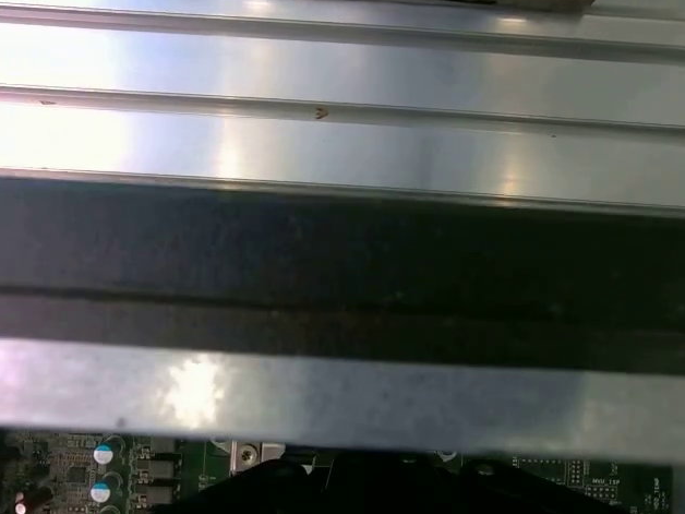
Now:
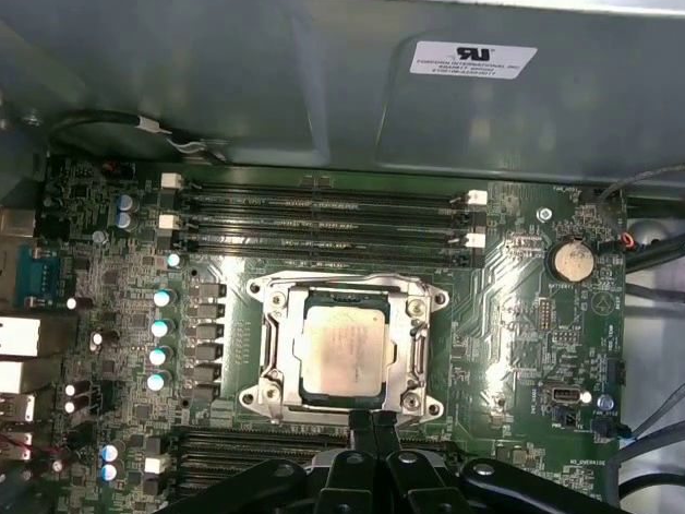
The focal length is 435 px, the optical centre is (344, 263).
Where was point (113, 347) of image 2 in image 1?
[45, 509]
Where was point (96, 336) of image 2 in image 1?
[18, 506]
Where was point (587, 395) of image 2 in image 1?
out of view
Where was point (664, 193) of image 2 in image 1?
out of view
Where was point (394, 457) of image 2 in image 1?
on the gripper
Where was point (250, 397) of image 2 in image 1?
out of view
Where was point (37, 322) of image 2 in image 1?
out of view
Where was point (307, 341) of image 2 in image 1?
hidden
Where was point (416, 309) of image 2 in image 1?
hidden
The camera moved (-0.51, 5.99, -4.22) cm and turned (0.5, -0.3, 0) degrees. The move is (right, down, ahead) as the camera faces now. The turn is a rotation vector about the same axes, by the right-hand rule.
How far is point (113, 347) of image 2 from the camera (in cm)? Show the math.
Same point in image 1: (45, 509)
Lens distortion: small
Without the rotation = (45, 509) rotated by (-0.5, 0.3, 0) degrees = (47, 513)
Parallax in y = 513 - 347 = 166 px
Pixels from centre = 513 - 263 = 250 px
Depth = (focal length * move down - pixels from centre * move ahead) / parallax = (435 * 5.99 - 250 * (-4.22)) / 166 = (2605.65 - (-1055)) / 166 = 3660.65 / 166 = 22.1 cm
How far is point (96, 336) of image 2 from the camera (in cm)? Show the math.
Same point in image 1: (18, 506)
Lens distortion: small
Without the rotation = (18, 506) rotated by (-0.5, 0.3, 0) degrees = (20, 510)
Parallax in y = 510 - 336 = 174 px
Pixels from centre = 510 - 263 = 247 px
Depth = (focal length * move down - pixels from centre * move ahead) / parallax = (435 * 5.99 - 247 * (-4.22)) / 174 = (2605.65 - (-1042.34)) / 174 = 3647.99 / 174 = 21.0 cm
